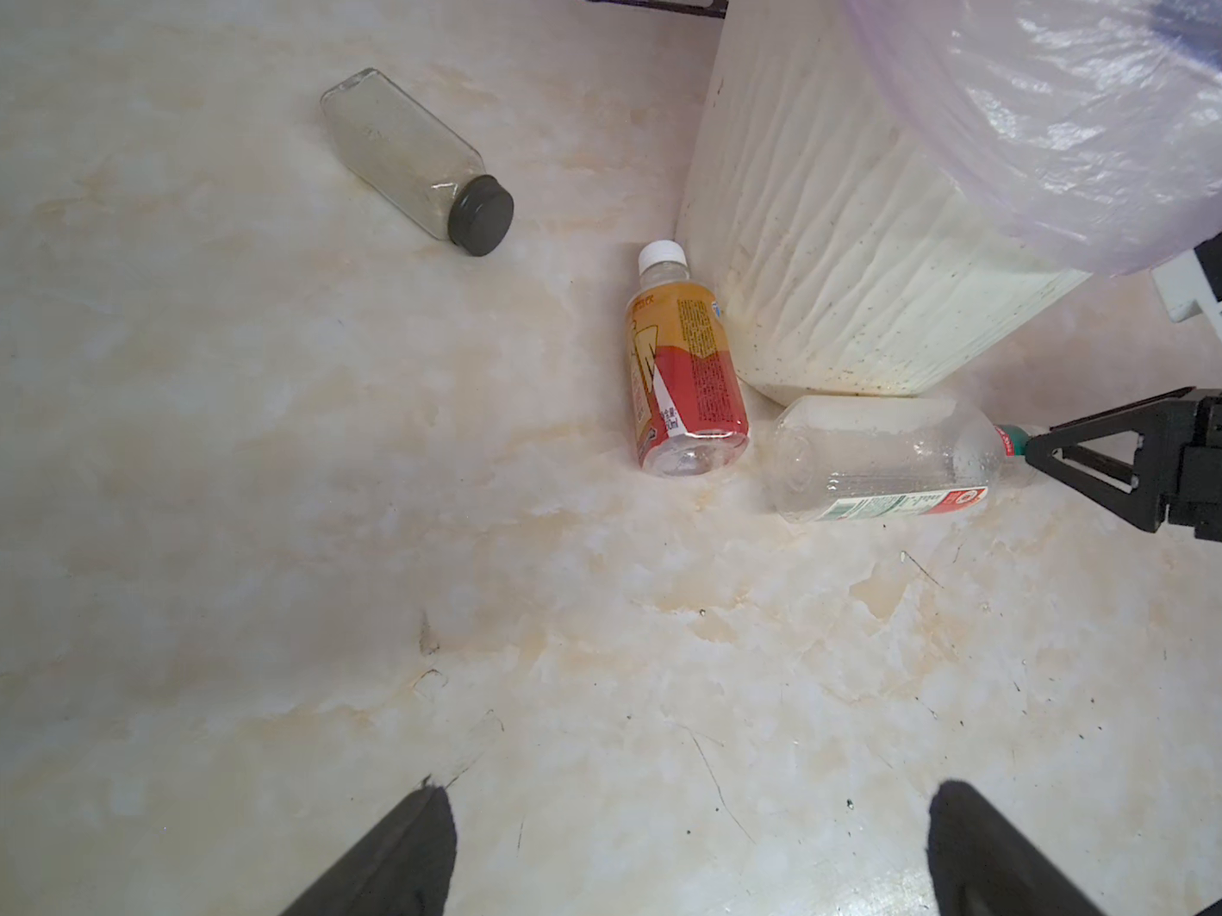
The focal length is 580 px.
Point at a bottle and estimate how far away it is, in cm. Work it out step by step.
Position in the image: (403, 152)
Edges: (386, 198), (445, 126)
Span in pixels = sqrt((445 - 386)^2 + (198 - 126)^2) = 93 px
True span ≈ 5.2 cm
Distance from the camera = focal length * true span / span in pixels = 580 * 5.2 / 93 = 32.4 cm
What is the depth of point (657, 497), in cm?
33.8
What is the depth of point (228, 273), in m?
0.313
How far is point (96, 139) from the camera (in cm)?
31.8
